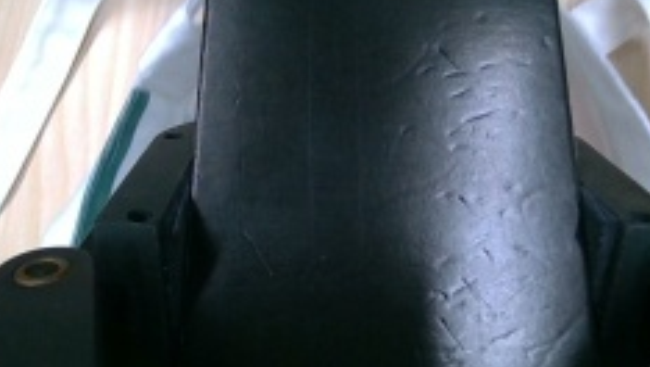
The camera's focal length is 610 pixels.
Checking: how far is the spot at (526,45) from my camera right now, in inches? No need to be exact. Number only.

3

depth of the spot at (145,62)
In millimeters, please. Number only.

190

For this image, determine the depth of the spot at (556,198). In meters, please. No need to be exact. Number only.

0.08

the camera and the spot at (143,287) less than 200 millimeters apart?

Yes.

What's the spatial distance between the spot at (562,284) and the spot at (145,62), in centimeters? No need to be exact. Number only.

15

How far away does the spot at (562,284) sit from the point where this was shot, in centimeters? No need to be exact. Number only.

8

